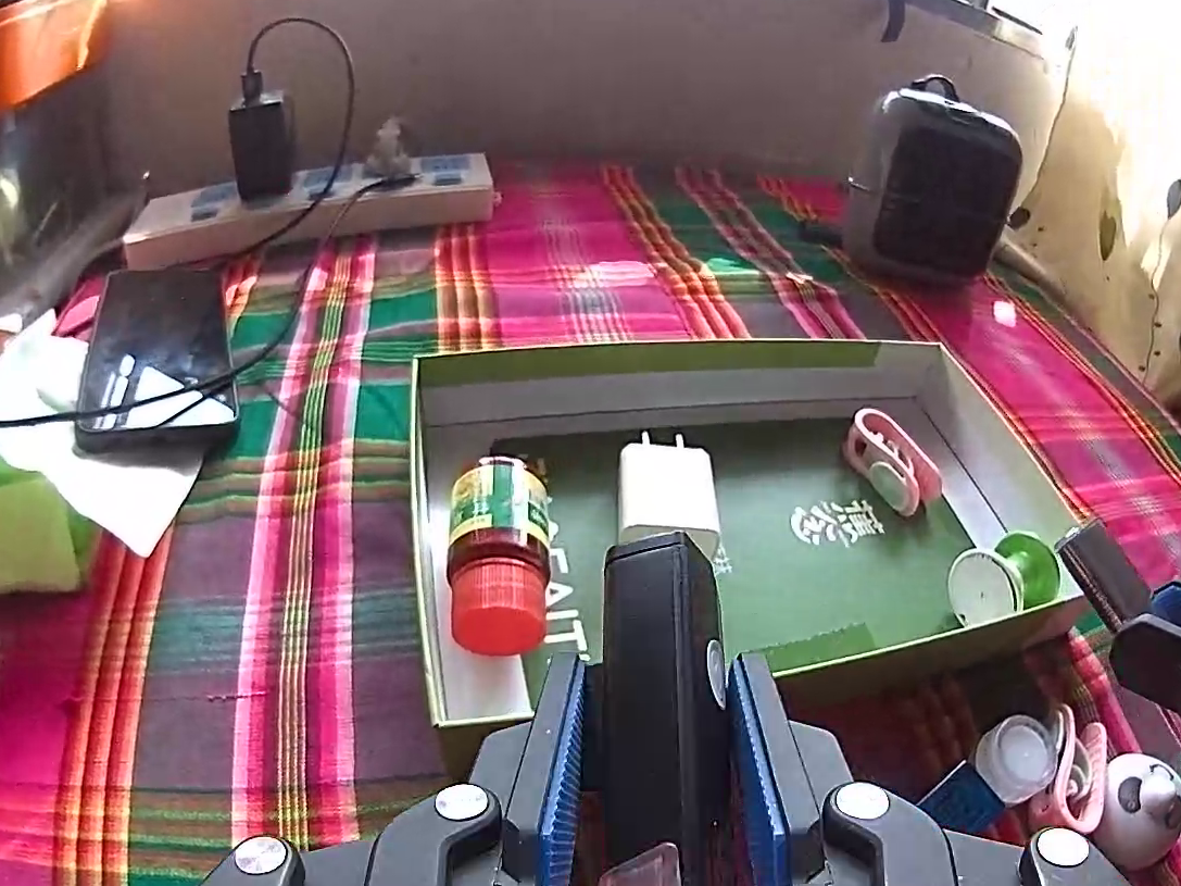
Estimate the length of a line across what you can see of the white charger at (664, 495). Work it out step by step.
True size ≈ 3.3 cm
Endpoints: (618, 494), (716, 498)
Apparent size = √((716 - 618)² + (498 - 494)²) = 98 px
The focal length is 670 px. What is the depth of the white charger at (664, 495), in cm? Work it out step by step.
Depth = focal length × true size / apparent size = 670 × 3.3 / 98 = 22.6 cm
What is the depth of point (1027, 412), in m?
0.34
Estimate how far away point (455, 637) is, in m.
0.18
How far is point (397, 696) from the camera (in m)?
0.18
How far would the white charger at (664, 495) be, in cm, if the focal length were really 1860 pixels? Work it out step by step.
Depth = focal length × true size / apparent size = 1860 × 3.3 / 98 = 62.6 cm
